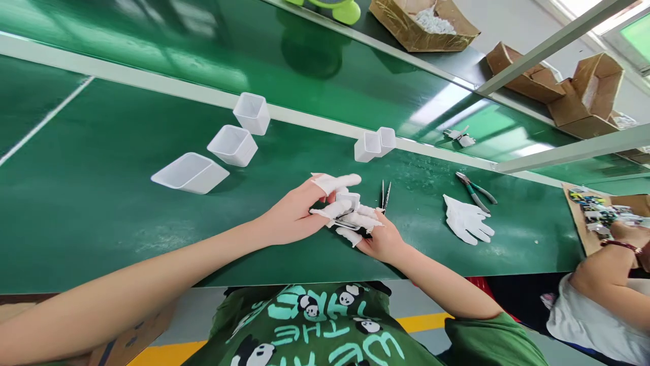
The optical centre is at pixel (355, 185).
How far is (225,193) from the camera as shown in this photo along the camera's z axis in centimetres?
24.5

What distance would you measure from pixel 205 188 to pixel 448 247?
1.471 feet

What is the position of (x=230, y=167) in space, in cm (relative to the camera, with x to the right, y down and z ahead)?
(-20.0, -3.8, 25.5)

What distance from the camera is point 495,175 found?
47.3cm

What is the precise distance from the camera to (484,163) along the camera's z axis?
1.577 ft

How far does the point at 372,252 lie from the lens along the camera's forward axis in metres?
0.233

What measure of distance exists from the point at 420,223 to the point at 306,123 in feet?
1.142

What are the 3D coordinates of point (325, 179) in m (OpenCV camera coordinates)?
(-0.035, -0.010, 0.190)

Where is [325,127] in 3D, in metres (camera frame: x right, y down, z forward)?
(-0.056, -0.150, 0.309)

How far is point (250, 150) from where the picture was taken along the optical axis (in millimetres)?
251

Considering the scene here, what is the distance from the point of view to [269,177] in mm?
264

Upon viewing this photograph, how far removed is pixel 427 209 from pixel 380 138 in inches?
8.90

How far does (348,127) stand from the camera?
0.319 meters

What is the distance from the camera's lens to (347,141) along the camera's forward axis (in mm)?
338

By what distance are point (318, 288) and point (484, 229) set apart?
40.1 centimetres

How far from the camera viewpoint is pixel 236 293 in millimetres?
330
